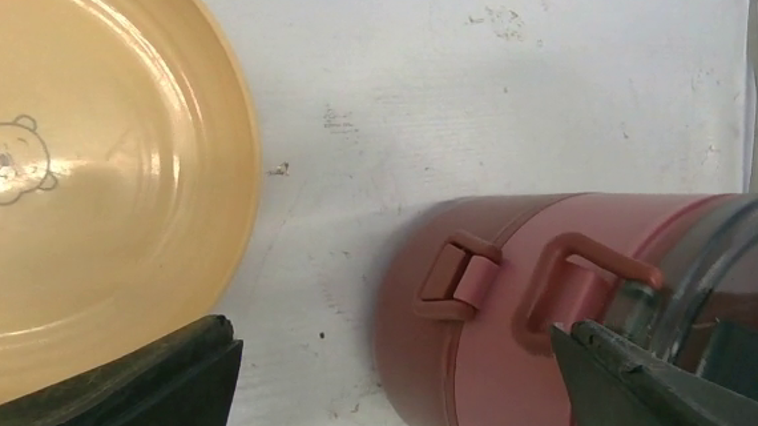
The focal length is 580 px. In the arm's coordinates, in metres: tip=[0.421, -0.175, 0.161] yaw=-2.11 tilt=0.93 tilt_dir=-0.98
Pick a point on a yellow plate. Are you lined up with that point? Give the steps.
Yellow plate: pixel (60, 173)
Where the gripper would land if lowered straight down: (257, 277)
Error right in the image ≈ -0.081 m
Error up in the image ≈ 0.046 m
Image right, in the arm's axes = (cos(yaw), sin(yaw)) = (cos(-2.11), sin(-2.11)) = (-0.513, -0.858)
Image up, in the arm's axes = (-sin(yaw), cos(yaw)) = (0.858, -0.513)
Move = error right × image right + error up × image up = -0.081 × (-0.513, -0.858) + 0.046 × (0.858, -0.513) = (0.081, 0.046) m
Target = tip + move = (0.421, -0.175) + (0.081, 0.046) = (0.502, -0.129) m
Distance to move = √(0.081² + 0.046²) = 0.093 m
Lined up (within 0.02 m)? 0.093 ≥ 0.02, so no
